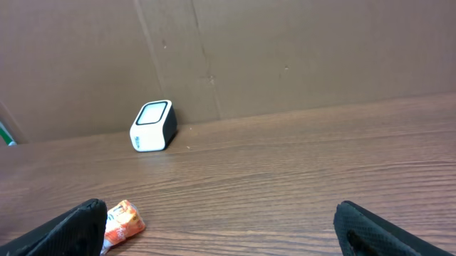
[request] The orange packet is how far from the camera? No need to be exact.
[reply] 12 inches
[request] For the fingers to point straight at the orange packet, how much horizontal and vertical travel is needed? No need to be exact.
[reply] 5 inches to the left, 7 inches down
